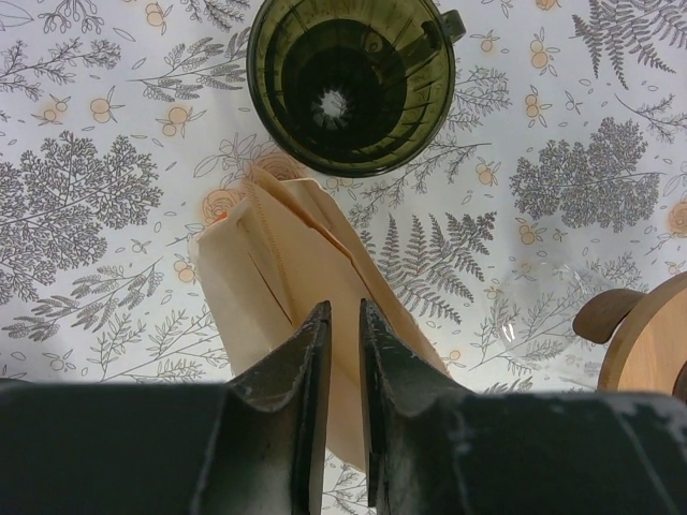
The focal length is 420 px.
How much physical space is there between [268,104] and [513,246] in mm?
215

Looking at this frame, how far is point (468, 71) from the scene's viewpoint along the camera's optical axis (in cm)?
30.1

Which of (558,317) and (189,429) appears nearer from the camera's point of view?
(189,429)

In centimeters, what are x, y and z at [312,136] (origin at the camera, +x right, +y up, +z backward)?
(-2.2, 7.4, -25.3)

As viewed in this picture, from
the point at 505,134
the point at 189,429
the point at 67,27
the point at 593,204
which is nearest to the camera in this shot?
the point at 189,429

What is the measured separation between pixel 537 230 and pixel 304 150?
20.6cm

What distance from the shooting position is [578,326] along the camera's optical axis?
255 millimetres

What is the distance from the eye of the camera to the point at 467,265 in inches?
12.71

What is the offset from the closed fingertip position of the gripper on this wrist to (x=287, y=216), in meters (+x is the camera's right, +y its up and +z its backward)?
(-0.023, 0.037, -0.019)

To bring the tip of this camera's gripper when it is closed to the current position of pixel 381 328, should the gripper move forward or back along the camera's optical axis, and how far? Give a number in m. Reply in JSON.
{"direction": "back", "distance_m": 0.031}

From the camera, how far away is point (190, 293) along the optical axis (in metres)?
0.293

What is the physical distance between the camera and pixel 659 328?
0.187 metres

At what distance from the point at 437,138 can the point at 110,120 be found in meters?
0.221

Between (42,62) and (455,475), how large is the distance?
33.2 centimetres

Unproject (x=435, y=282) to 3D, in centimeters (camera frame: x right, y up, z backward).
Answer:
(6.5, -1.8, -32.1)

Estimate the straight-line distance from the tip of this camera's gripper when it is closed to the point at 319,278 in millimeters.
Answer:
26

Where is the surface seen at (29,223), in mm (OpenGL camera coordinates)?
(-208, 23, -270)

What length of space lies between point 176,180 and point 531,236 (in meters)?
0.265

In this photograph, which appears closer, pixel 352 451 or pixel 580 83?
pixel 352 451

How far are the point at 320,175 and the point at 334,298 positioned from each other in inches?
5.79

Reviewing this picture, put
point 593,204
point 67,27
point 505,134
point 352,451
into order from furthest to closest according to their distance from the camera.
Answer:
1. point 593,204
2. point 505,134
3. point 67,27
4. point 352,451

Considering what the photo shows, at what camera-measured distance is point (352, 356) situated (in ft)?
0.565

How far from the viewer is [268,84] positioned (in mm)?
218

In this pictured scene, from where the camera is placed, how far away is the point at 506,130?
12.30 inches

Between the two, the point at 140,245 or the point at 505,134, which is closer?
the point at 140,245

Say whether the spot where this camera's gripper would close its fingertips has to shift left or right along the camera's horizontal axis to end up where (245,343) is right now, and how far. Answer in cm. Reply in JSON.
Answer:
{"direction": "left", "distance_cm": 4.1}

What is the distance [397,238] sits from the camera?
12.24 inches
